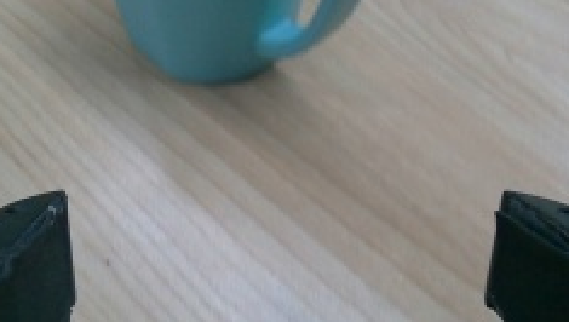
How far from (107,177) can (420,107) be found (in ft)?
0.390

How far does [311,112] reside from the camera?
0.202 metres

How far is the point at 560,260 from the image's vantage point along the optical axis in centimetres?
7.7

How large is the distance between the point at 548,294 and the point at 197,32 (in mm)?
142

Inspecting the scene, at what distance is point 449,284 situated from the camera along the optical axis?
0.162 metres

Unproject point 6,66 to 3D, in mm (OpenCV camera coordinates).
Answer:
(-117, -40, 212)

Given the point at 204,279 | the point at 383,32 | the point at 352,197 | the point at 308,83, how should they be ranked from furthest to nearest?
1. the point at 383,32
2. the point at 308,83
3. the point at 352,197
4. the point at 204,279

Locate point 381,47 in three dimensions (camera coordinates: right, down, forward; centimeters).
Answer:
(4.0, -4.7, 22.8)

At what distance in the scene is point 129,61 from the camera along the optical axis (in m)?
0.216

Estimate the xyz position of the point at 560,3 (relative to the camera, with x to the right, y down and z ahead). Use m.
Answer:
(0.122, -0.070, 0.251)

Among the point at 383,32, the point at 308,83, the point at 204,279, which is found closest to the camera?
the point at 204,279

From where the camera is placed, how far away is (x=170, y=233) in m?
0.167

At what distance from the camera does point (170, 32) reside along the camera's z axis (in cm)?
18.7

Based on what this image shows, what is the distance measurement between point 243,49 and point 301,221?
67 millimetres

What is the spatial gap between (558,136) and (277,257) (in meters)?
0.115

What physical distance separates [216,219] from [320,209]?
35mm

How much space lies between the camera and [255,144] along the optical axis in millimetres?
191

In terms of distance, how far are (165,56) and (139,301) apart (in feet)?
0.311

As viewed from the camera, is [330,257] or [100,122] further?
[100,122]

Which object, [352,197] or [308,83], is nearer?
[352,197]

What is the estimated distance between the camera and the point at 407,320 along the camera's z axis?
0.507ft

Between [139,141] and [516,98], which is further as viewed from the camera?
[516,98]

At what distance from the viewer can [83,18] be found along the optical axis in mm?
233
